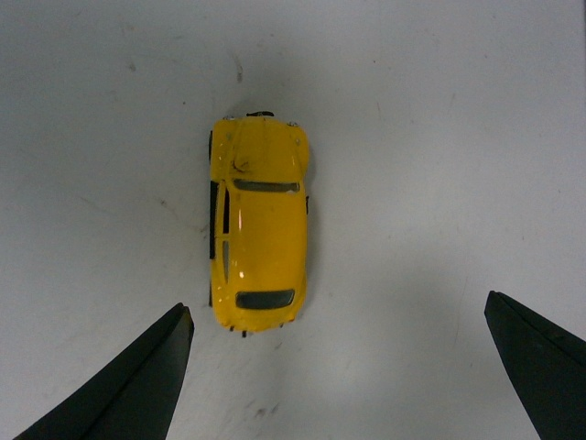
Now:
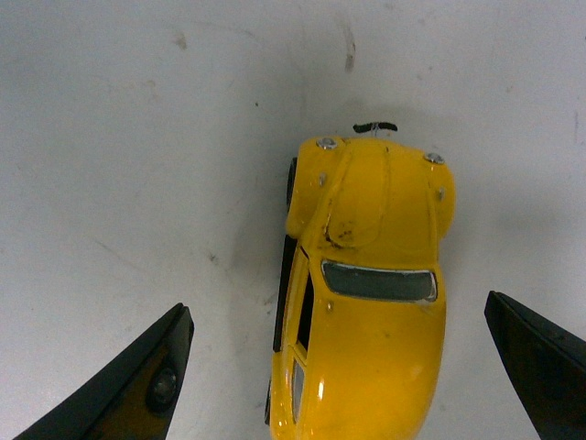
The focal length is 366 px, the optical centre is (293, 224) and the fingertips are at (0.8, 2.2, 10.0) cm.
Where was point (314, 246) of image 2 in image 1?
[227, 173]
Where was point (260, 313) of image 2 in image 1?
[198, 238]
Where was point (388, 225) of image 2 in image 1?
[269, 158]
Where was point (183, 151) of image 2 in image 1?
[138, 134]
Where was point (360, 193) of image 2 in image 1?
[251, 141]
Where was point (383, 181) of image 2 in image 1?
[263, 134]
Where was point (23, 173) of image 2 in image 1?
[23, 153]
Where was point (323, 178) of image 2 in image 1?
[228, 135]
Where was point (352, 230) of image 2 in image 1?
[248, 161]
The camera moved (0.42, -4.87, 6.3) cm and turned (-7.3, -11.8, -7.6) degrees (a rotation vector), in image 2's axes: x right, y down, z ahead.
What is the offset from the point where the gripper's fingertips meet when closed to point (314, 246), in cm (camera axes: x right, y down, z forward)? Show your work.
Match in image 1: (227, 173)
Lens distortion: small
With the camera's turn undone = (227, 173) rotated by (7.3, 11.8, 7.6) degrees = (313, 122)
Shift in y = 122 - 246 = -124 px
Pixels from centre = 122 - 224 = -102 px
Depth = (focal length * move down - pixels from centre * move ahead) / shift = (366 * (-4.87) - (-102) * 6.3) / (-124) = (-1782.42 - (-642.6)) / (-124) = -1139.82 / (-124) = 9.2 cm
Right of the camera = (x - centre x) * depth / focal length = (314 - 293) * 9.2 / 366 = 0.5 cm
Down from the camera = (y - centre y) * depth / focal length = (246 - 224) * 9.2 / 366 = 0.6 cm
Offset = (right, down, depth) - fingertips = (0.5, 0.6, 9.2) - (0.8, 2.2, 10.0) = (-0.3, -1.6, -0.8) cm
Between the fingers? no
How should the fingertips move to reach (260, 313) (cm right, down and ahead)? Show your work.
Match in image 1: (198, 238)
Lens distortion: small
With the camera's turn undone = (198, 238) rotated by (7.3, 11.8, 7.6) degrees = (277, 184)
Shift in y = 184 - 313 = -129 px
Pixels from centre = 184 - 224 = -40 px
Depth = (focal length * move down - pixels from centre * move ahead) / shift = (366 * (-4.87) - (-40) * 6.3) / (-129) = (-1782.42 - (-252)) / (-129) = -1530.42 / (-129) = 11.9 cm
Right of the camera = (x - centre x) * depth / focal length = (260 - 293) * 11.9 / 366 = -1.1 cm
Down from the camera = (y - centre y) * depth / focal length = (313 - 224) * 11.9 / 366 = 2.9 cm
Offset = (right, down, depth) - fingertips = (-1.1, 2.9, 11.9) - (0.8, 2.2, 10.0) = (-1.9, 0.7, 1.9) cm
Between the fingers? maybe
